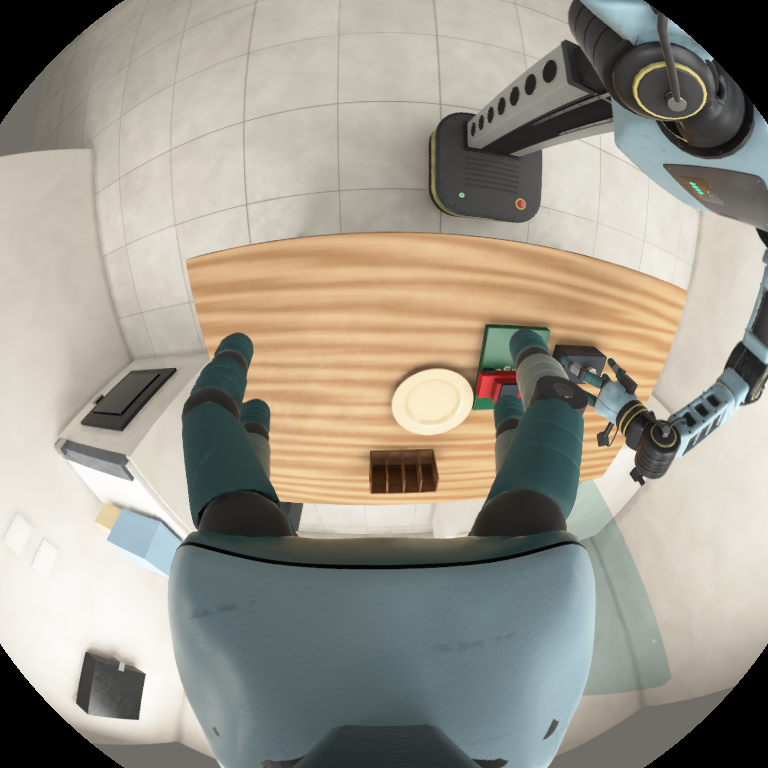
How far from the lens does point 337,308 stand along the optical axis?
0.545 meters

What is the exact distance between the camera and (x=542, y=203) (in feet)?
3.316

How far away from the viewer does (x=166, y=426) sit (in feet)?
3.228

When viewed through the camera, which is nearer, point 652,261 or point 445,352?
point 445,352

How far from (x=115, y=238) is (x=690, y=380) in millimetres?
4092

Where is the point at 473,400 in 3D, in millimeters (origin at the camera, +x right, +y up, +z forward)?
(219, -40, 661)

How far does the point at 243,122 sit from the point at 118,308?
1.407 meters

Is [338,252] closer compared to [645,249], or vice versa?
[338,252]

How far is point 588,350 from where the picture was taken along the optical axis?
561 millimetres

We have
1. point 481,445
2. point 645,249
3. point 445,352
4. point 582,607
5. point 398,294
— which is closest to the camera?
point 582,607

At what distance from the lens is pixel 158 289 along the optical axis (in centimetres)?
119.8

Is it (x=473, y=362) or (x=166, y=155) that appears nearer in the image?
(x=473, y=362)

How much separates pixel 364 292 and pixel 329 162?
2.995 ft

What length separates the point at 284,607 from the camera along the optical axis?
0.96 inches

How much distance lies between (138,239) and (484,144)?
1.792 metres

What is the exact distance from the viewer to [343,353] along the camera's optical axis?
60.2cm

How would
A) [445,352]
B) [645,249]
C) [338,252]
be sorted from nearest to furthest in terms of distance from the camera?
[338,252]
[445,352]
[645,249]

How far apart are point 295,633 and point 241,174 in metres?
1.505

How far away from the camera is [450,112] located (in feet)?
2.605

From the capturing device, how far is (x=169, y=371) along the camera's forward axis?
1229 mm

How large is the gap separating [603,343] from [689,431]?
0.431m

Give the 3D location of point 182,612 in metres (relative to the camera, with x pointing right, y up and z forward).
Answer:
(-0.028, -0.032, 0.022)

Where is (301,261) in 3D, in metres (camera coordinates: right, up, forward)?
(-0.159, 0.237, 0.489)
